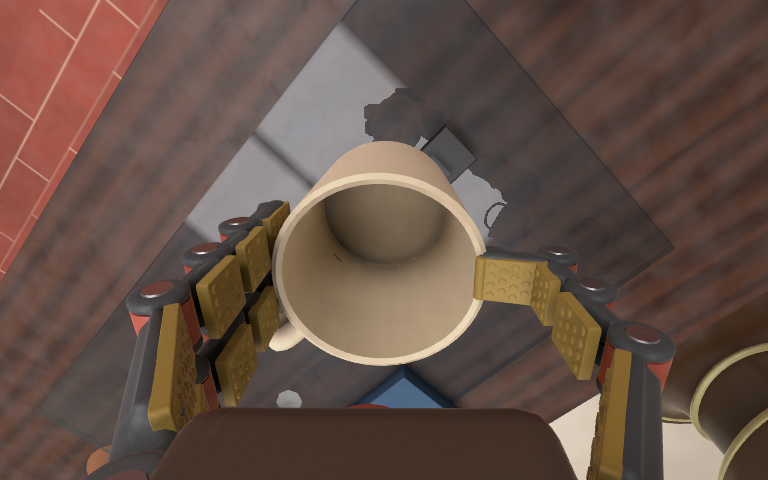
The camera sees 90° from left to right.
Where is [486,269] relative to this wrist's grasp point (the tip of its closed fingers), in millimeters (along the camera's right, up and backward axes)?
(35, -4, 24)

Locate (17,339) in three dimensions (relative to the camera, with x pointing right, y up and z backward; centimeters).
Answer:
(-54.1, -14.7, -56.6)

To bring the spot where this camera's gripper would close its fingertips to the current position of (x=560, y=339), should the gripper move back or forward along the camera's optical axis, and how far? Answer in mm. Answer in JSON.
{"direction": "back", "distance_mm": 49}

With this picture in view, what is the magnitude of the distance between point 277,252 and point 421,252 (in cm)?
11.7

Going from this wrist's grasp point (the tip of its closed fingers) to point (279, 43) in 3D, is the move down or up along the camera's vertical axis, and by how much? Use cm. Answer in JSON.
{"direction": "up", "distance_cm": 20.8}

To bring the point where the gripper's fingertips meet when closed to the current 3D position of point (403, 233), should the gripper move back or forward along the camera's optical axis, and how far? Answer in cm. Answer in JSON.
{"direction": "forward", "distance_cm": 7.2}

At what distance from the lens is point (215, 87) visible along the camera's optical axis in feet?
1.353

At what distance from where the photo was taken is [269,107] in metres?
0.418

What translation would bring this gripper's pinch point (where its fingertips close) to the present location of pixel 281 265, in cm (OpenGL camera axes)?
(-4.4, -0.3, 1.7)

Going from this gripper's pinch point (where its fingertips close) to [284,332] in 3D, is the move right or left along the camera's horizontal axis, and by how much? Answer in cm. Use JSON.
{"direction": "left", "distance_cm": 5.0}

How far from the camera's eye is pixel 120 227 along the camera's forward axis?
48.5cm

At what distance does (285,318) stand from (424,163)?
109 mm

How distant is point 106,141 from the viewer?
44.2cm

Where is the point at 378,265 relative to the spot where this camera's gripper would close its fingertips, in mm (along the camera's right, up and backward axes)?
(-7, -9, -78)

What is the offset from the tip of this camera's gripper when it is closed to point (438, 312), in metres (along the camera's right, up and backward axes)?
(0.022, -0.027, -0.012)

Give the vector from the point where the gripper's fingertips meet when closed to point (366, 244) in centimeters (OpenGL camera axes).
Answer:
(-1.5, 0.4, -7.5)

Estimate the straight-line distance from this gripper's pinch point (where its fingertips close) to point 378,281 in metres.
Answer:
0.062

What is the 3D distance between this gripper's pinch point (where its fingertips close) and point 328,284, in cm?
4.8

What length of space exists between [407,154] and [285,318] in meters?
0.107

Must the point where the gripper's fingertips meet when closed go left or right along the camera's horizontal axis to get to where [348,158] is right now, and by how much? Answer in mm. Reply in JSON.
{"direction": "left", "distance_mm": 21}
